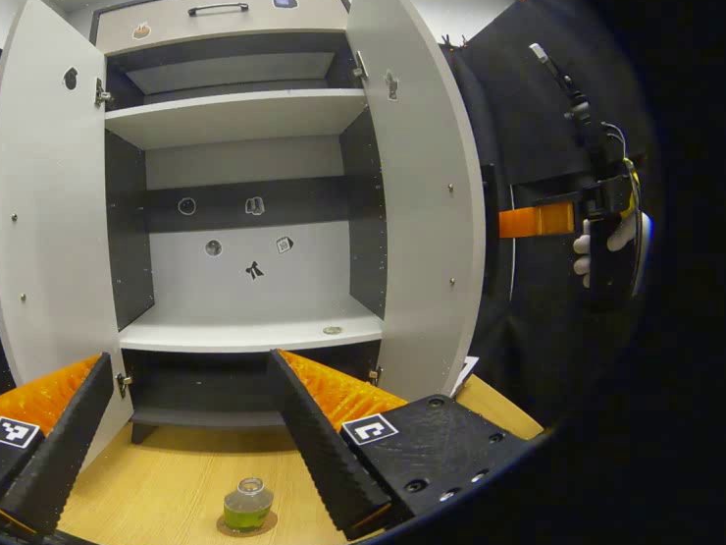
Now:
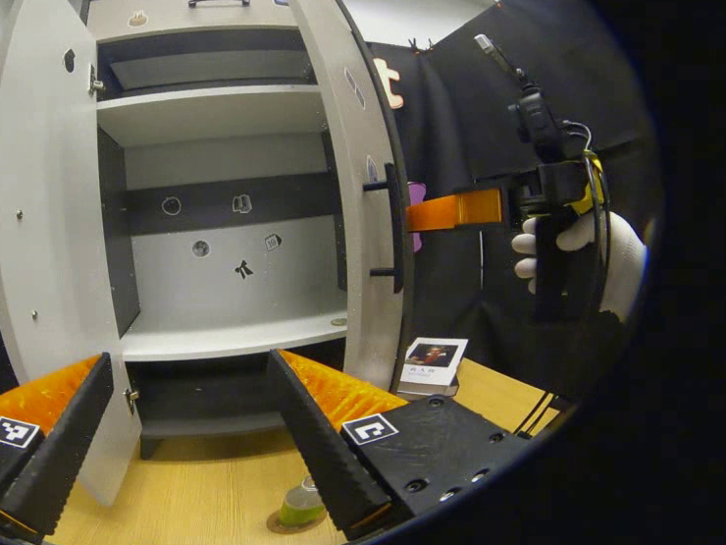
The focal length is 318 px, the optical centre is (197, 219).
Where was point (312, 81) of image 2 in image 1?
[330, 84]
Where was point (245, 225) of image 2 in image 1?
[258, 227]
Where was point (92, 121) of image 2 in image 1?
[98, 130]
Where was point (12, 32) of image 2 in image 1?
[7, 57]
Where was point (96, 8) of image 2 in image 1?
[104, 21]
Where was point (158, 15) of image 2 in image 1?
[161, 25]
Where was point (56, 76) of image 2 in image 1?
[56, 93]
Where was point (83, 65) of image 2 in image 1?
[88, 80]
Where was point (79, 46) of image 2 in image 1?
[83, 63]
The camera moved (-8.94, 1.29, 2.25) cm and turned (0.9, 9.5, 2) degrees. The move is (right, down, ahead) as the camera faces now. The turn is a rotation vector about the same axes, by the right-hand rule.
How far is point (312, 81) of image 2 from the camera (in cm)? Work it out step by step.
Same point in image 1: (330, 84)
Lens distortion: too large to triangulate
Estimated depth ≈ 66.2 cm
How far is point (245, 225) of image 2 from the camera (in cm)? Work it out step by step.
Same point in image 1: (258, 227)
Lens distortion: small
Without the rotation = (258, 227) rotated by (-0.9, -9.5, -2) degrees = (205, 231)
Disparity in x = 205 - 245 = -40 px
Pixels from centre = 205 - 197 = 8 px
Depth = (focal length · move right - pixels from centre · move ahead) / disparity = (318 · (-8.94) - 8 · 2.25) / (-40) = (-2842.92 - 18) / (-40) = -2860.92 / (-40) = 71.5 cm
